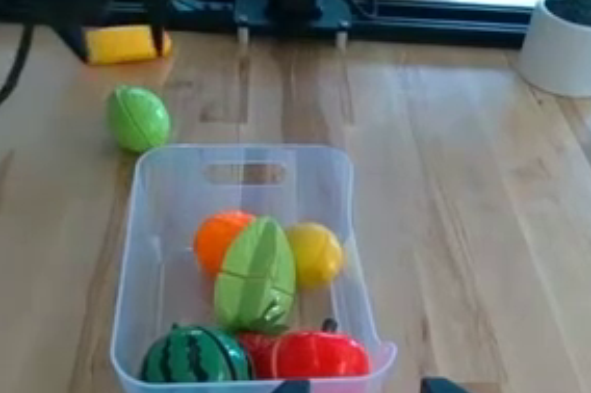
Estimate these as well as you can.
gripper opening for the green slice:
1.7 inches
range to the yellow lemon:
16.4 inches
